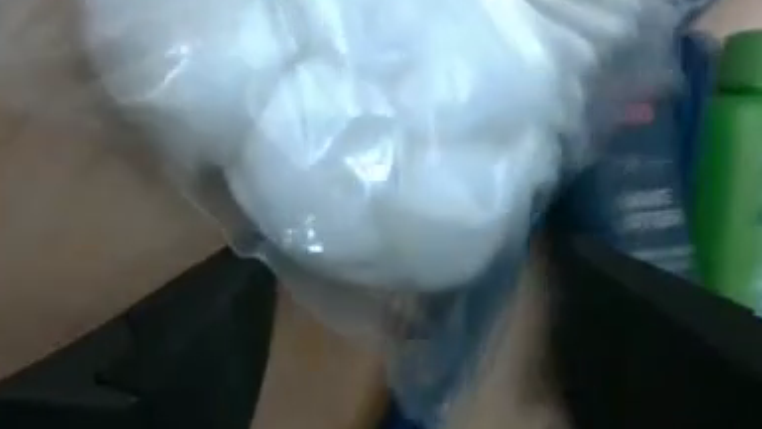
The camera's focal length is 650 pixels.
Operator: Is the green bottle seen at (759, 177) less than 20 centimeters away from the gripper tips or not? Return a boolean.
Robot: true
